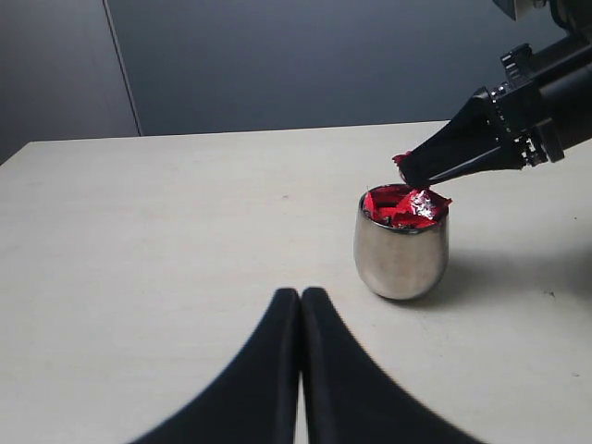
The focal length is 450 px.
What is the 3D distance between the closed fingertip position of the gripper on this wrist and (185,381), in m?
0.25

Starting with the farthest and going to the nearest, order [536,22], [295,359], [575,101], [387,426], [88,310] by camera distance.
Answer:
[536,22], [88,310], [575,101], [295,359], [387,426]

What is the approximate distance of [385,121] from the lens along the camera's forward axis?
1067 millimetres

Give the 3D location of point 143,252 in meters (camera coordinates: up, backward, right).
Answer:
(-0.052, -0.469, -0.155)

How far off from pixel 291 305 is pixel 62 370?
31.6cm

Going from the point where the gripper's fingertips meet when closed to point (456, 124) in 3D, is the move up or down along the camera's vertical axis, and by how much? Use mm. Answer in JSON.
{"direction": "up", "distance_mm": 87}

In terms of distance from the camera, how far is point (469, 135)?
1.065 ft

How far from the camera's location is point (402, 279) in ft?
1.19

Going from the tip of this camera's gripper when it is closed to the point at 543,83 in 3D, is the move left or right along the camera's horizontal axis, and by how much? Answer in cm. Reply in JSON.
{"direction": "right", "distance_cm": 15.5}

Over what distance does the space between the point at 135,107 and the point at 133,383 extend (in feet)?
2.73

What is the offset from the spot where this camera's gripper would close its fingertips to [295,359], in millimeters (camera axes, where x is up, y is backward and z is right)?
(0, 28, -1)

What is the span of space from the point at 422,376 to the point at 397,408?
28.5cm

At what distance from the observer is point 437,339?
0.35 metres

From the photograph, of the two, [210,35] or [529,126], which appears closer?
[529,126]

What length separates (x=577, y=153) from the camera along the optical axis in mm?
596

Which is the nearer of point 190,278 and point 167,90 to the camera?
point 190,278

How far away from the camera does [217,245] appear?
46.9 centimetres

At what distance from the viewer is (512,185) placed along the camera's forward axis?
54.0cm

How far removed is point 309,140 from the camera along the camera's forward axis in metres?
0.69

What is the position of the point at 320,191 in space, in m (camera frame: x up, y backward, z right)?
(0.013, -0.557, 0.032)

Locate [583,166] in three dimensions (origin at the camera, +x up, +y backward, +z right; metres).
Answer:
(0.044, -0.567, 0.356)

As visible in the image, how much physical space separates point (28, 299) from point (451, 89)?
2.984ft

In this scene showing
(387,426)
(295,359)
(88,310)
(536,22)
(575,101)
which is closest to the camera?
(387,426)

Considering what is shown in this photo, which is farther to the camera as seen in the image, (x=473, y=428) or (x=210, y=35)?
(x=210, y=35)

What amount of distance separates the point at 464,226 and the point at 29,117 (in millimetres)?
945

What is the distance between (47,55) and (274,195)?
69.6 centimetres

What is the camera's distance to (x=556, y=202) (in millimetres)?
505
